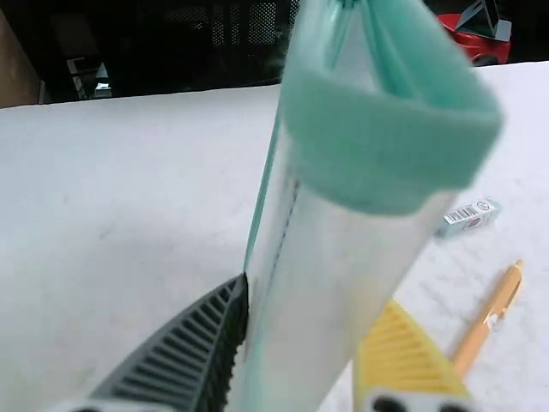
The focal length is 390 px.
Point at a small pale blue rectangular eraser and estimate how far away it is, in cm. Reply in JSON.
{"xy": [471, 215], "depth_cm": 32.5}
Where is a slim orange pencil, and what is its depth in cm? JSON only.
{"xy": [493, 313], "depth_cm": 27.0}
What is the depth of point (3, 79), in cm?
92.5
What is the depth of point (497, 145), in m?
0.403
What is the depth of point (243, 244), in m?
0.303
